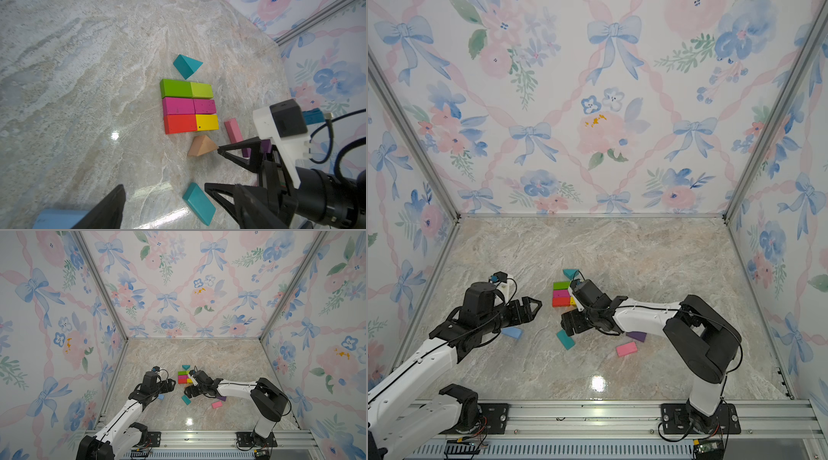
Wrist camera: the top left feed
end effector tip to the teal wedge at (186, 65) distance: 20.5 centimeters
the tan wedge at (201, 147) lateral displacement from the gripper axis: 3.7 centimeters right
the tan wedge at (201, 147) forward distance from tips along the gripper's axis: 11.0 centimeters
